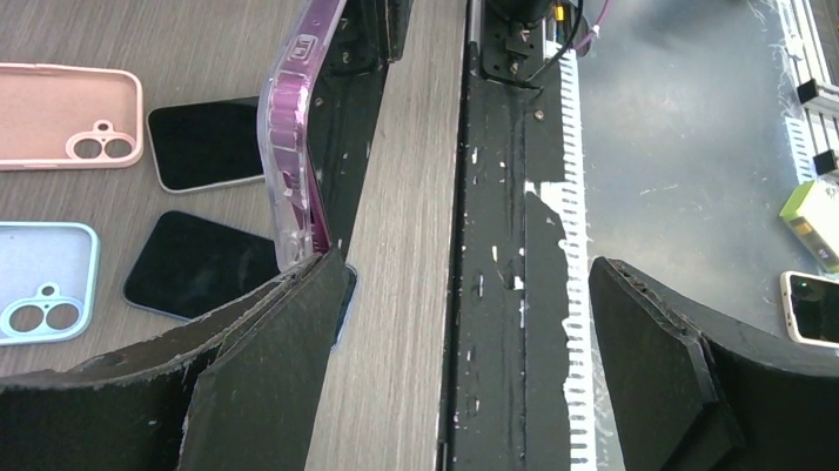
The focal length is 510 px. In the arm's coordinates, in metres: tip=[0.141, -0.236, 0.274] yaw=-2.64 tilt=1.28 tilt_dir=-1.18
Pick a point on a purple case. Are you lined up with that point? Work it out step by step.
Purple case: pixel (282, 110)
Going straight down, the gripper lands at: (343, 354)
Offset right in the image ≈ -0.055 m
Offset up in the image ≈ 0.024 m
Image right, in the arm's axes = (cos(yaw), sin(yaw)) = (cos(-2.64), sin(-2.64)) = (-0.877, -0.481)
Image up, in the arm's axes = (-sin(yaw), cos(yaw)) = (0.481, -0.877)
Move = offset right · image right + offset up · image up = -0.055 · (-0.877, -0.481) + 0.024 · (0.481, -0.877) = (0.060, 0.005) m
Goal = tip + move = (0.141, -0.236) + (0.060, 0.005) = (0.201, -0.231) m
Length of the move = √(0.060² + 0.005²) = 0.060 m
Lined up (within 0.02 m)? 0.060 ≥ 0.02, so no
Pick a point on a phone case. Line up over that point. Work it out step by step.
Phone case: pixel (61, 113)
Going straight down, the gripper lands at: (343, 354)
Offset right in the image ≈ -0.212 m
Offset up in the image ≈ 0.154 m
Image right, in the arm's axes = (cos(yaw), sin(yaw)) = (cos(-2.64), sin(-2.64)) = (-0.877, -0.481)
Image up, in the arm's axes = (-sin(yaw), cos(yaw)) = (0.481, -0.877)
Move = offset right · image right + offset up · image up = -0.212 · (-0.877, -0.481) + 0.154 · (0.481, -0.877) = (0.260, -0.033) m
Goal = tip + move = (0.141, -0.236) + (0.260, -0.033) = (0.401, -0.269) m
Length of the move = √(0.260² + (-0.033)²) = 0.262 m
Lined up before moving (within 0.02 m)? 0.262 ≥ 0.02, so no
